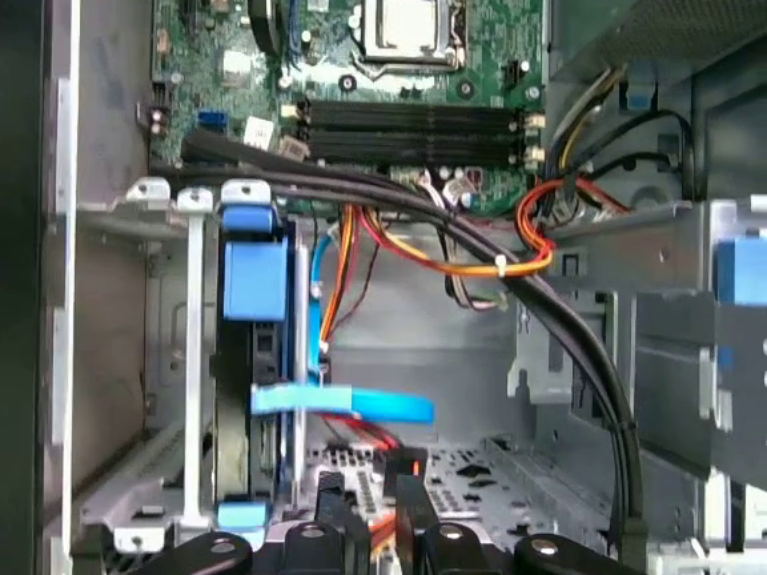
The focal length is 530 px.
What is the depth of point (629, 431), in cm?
21.3
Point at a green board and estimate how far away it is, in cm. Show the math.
Location: (215, 68)
Edges: (153, 62), (541, 62)
Size in pixels = 541 - 153 = 388 px
Physical size ≈ 24.4 cm
Distance = focal length · physical size / size in pixels = 530 · 24.4 / 388 = 33.3 cm
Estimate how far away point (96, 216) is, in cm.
19.6
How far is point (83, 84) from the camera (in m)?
0.225
